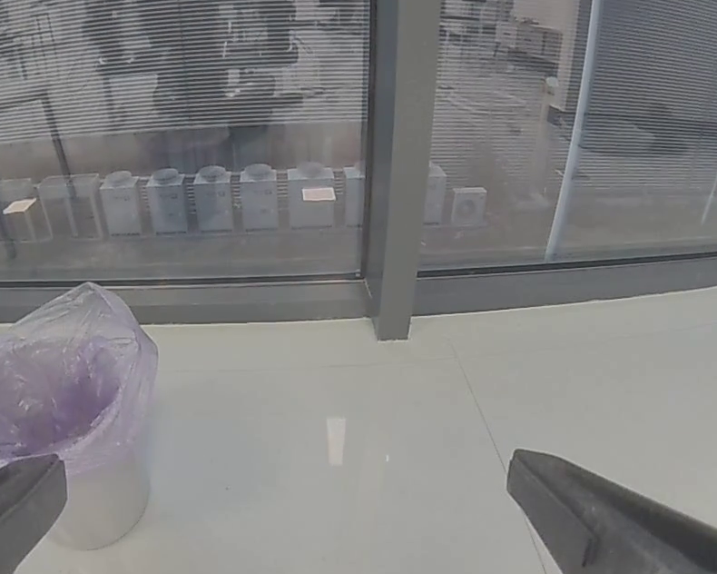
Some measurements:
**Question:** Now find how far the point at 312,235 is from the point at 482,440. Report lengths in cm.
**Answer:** 54.2

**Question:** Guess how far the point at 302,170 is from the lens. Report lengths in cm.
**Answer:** 92.5

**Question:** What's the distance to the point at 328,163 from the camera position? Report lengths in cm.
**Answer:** 92.7

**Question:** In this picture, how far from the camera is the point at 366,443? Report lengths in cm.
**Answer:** 72.3

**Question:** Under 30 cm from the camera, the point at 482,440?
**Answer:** No

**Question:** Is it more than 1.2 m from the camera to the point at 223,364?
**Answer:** No

